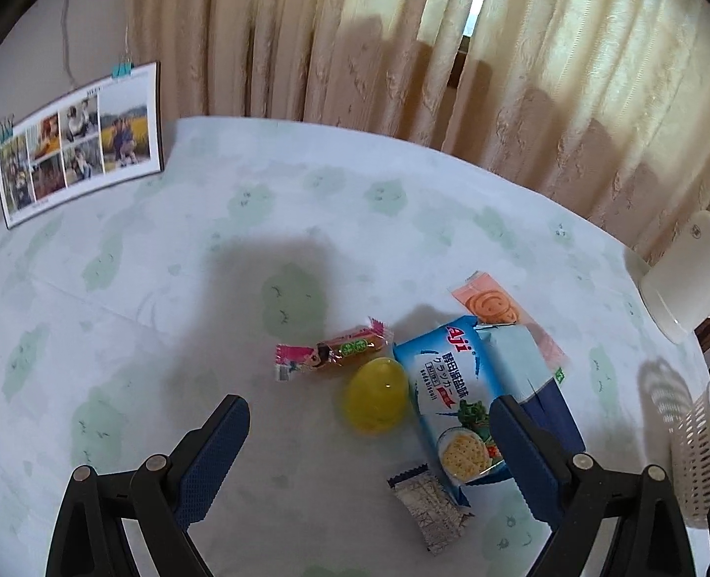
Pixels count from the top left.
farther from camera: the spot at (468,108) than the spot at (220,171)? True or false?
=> True
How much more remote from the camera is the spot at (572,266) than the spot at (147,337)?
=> The spot at (572,266) is 12.6 centimetres farther back.
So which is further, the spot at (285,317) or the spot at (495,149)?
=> Farther: the spot at (495,149)
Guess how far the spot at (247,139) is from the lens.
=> 33.4 centimetres from the camera.
